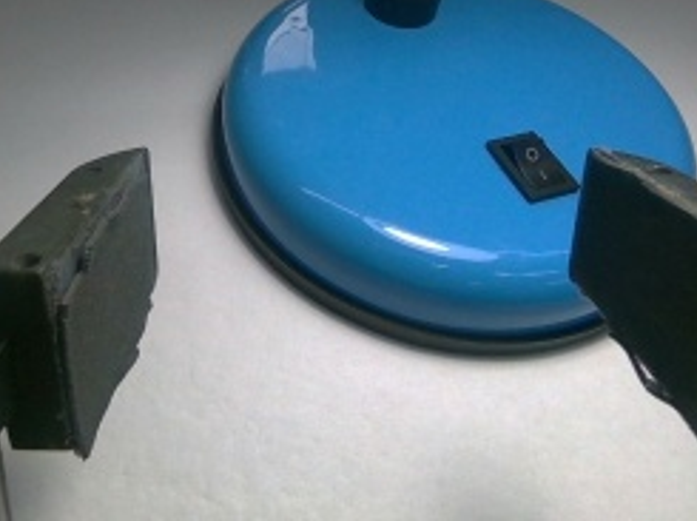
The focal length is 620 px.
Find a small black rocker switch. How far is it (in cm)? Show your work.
Pixel: (530, 166)
Endpoints: (508, 137), (556, 197)
Span in the image = sqrt((556 - 508)**2 + (197 - 137)**2) = 77 px
Real span ~ 1.9 cm
Distance from the camera = focal length * real span / span in the image = 620 * 1.9 / 77 = 15.3 cm
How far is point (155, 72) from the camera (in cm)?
20.7
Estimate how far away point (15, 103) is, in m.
0.192
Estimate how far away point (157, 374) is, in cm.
13.8
